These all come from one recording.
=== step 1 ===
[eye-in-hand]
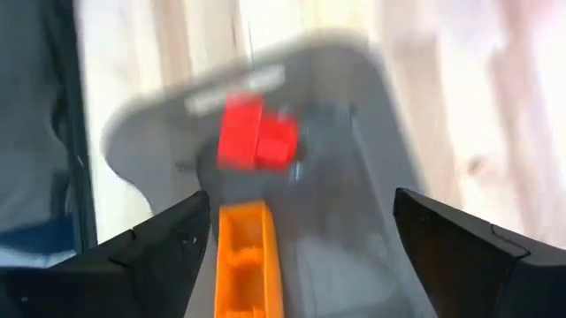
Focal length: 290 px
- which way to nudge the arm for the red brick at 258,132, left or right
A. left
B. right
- A
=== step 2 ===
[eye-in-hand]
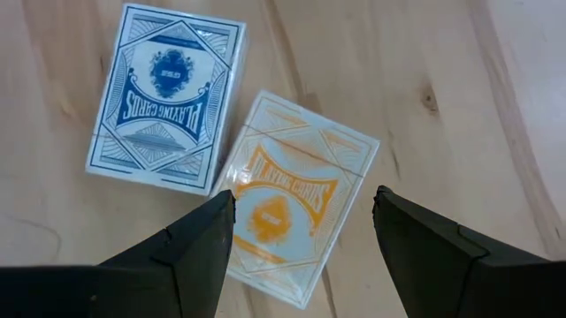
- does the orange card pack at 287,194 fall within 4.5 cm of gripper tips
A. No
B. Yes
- B
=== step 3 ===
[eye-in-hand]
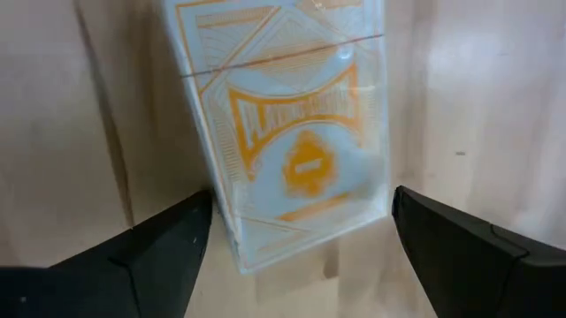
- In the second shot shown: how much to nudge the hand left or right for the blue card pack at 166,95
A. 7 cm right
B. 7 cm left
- B
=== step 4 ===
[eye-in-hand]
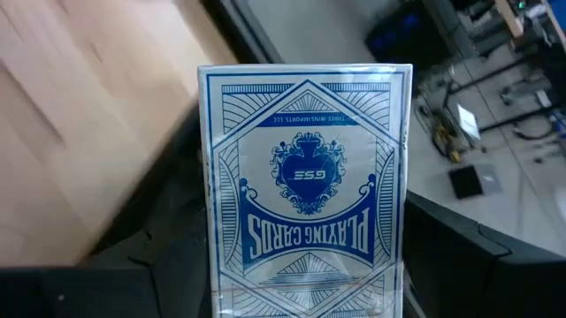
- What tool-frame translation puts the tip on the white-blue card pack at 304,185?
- 0 cm left; 2 cm up; 2 cm back.
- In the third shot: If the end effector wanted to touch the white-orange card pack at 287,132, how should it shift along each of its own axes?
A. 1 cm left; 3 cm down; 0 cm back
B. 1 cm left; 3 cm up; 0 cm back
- B
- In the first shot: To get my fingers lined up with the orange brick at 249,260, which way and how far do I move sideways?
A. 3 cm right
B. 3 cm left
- B
